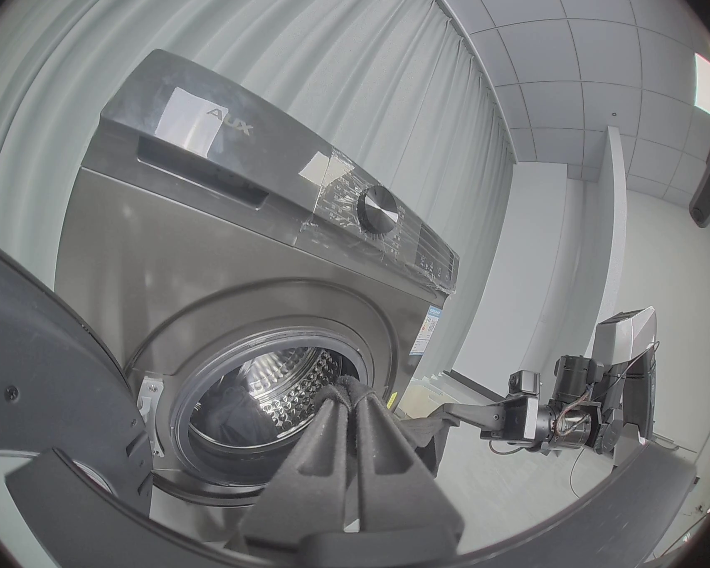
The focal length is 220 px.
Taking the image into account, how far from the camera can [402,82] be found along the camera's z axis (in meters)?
0.828

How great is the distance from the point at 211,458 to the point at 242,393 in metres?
0.218

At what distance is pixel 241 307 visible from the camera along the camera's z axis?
0.202 m

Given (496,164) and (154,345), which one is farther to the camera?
(496,164)

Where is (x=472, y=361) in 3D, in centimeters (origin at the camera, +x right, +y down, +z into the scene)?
(130.5, 86.7, 217.6)

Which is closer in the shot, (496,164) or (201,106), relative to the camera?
(201,106)

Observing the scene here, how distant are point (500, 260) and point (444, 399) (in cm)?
195.3

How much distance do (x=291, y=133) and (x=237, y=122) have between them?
52mm

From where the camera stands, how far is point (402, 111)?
34.43 inches

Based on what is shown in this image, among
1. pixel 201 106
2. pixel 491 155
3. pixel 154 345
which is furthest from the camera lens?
pixel 491 155

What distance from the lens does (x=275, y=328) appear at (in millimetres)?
235

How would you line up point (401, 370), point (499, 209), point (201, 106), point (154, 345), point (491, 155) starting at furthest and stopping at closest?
1. point (499, 209)
2. point (491, 155)
3. point (401, 370)
4. point (154, 345)
5. point (201, 106)

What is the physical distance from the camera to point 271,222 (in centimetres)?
18.6

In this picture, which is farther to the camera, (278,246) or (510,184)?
(510,184)

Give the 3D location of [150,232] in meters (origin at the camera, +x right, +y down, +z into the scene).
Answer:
(-0.162, -0.041, 0.127)

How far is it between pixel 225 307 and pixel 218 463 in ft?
0.986

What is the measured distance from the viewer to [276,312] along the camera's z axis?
23.0 cm

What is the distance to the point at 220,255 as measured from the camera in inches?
6.65

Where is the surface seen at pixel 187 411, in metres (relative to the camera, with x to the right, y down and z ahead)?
(-0.187, 0.146, 0.182)

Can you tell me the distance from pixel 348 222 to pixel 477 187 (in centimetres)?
185.7

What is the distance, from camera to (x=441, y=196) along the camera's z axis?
123.9cm

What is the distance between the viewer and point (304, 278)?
22.9 cm

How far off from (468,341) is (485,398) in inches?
25.85
